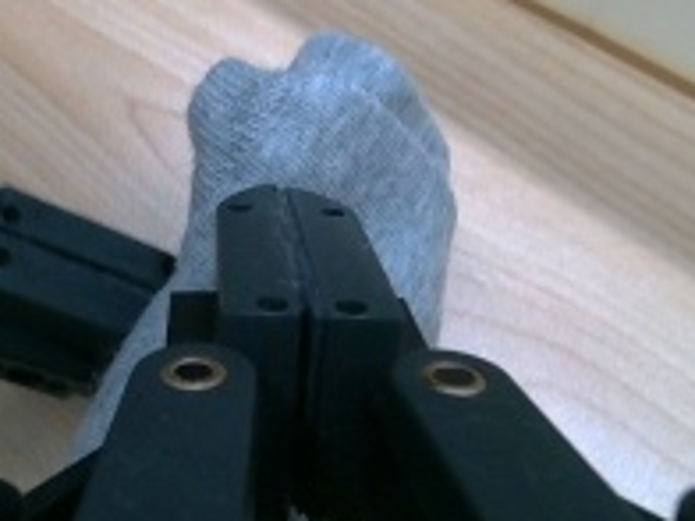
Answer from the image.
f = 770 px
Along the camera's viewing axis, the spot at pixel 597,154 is 17 cm out.
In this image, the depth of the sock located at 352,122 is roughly 9 cm.
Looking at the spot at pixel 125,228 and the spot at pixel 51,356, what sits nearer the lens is the spot at pixel 51,356.
